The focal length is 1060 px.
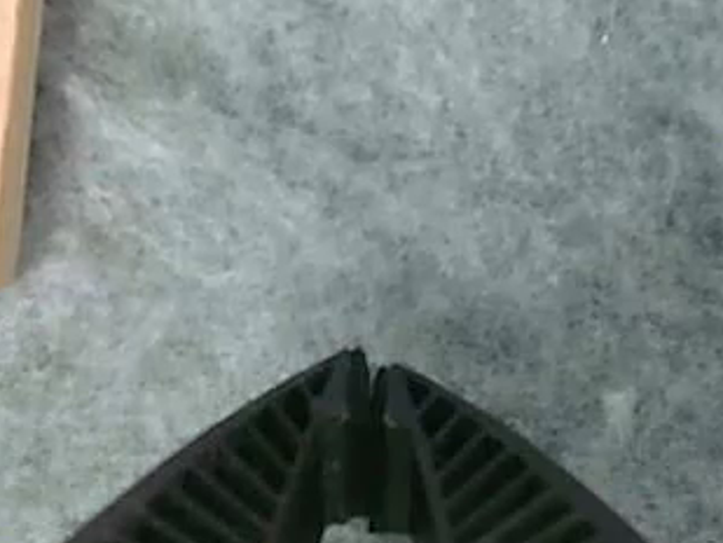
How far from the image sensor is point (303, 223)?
5.17 inches

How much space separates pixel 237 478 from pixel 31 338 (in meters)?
0.039

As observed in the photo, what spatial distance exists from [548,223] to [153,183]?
49mm

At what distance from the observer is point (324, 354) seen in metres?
0.133

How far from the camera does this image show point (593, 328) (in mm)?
135

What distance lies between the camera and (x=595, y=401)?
0.444 ft

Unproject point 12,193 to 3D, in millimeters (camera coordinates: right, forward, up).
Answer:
(-40, 124, 9)

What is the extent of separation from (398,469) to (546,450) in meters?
0.029

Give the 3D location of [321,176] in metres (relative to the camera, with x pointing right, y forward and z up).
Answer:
(-0.005, 0.131, 0.012)

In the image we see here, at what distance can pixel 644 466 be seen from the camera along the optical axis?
13.7 centimetres

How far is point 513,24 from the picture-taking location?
0.131 meters

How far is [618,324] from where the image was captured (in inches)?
5.31

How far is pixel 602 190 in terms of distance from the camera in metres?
0.133

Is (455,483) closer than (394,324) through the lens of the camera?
Yes

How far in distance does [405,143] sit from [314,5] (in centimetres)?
2.0

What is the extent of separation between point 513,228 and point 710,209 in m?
0.026

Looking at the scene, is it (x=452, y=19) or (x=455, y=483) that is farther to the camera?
(x=452, y=19)

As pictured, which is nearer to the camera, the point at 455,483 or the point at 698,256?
the point at 455,483

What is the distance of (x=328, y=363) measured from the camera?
0.121 metres

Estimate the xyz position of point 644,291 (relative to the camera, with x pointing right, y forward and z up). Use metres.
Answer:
(0.036, 0.135, -0.003)
